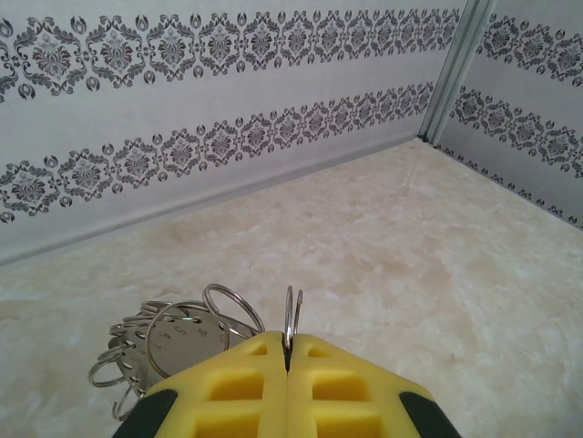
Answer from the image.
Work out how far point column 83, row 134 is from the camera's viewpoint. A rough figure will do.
40 centimeters
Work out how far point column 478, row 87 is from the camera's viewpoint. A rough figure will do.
72 centimeters
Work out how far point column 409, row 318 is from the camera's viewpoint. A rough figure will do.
40 centimeters
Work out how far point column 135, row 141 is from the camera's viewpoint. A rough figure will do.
44 centimeters
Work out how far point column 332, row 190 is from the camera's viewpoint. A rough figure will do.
58 centimeters
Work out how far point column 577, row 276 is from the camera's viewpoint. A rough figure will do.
49 centimeters
